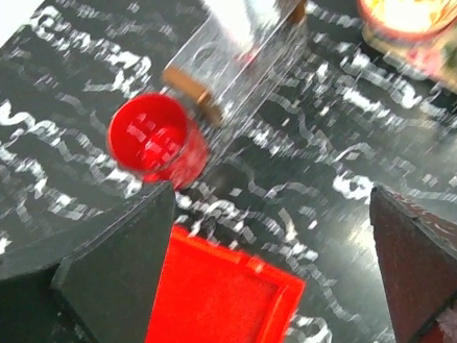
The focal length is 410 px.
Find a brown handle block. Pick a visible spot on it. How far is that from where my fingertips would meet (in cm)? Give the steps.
Where the fingertips would meet: pixel (269, 194), depth ≈ 14.9 cm
Brown handle block: pixel (174, 77), depth ≈ 43.4 cm
Forward = object depth − fingertip depth = 43.4 − 14.9 = 28.5 cm
Right of the fingertips ≈ -10.5 cm
Down from the fingertips ≈ -8.7 cm
Total distance = √(forward² + right² + down²) = √(28.5² + (-10.5)² + (-8.7)²) = 31.6 cm
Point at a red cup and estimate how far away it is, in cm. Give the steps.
Position in the image: (155, 142)
Opposite edges: (124, 104), (191, 182)
Size in the image = √((191 − 124)² + (182 − 104)²) = 103 px
Real size ≈ 11.2 cm
Depth = focal length × real size ÷ size in the image = 410 × 11.2 ÷ 103 = 44.6 cm
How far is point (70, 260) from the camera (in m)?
0.078
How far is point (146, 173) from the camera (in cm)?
39.4
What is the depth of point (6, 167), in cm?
51.3
